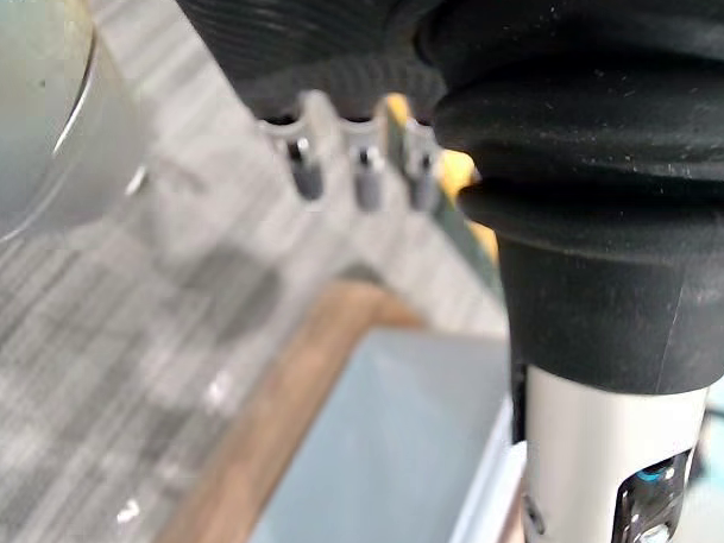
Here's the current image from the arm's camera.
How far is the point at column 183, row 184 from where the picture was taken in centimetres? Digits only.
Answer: 58.1
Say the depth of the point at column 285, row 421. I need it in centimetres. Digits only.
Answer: 56.0
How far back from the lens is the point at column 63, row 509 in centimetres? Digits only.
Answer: 51.4
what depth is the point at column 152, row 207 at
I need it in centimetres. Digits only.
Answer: 55.8
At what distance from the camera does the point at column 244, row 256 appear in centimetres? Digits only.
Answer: 64.8
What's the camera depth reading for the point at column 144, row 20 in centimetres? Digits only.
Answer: 53.4
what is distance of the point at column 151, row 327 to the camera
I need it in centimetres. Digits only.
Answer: 56.8
